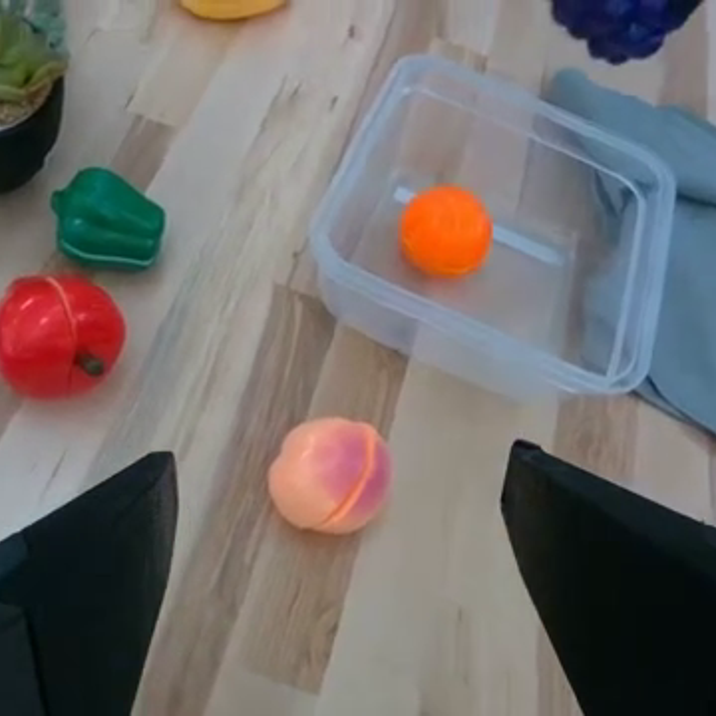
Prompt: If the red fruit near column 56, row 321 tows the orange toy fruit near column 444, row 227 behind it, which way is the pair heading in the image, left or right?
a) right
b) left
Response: b

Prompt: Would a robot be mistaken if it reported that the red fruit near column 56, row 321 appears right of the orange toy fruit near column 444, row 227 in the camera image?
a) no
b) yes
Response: b

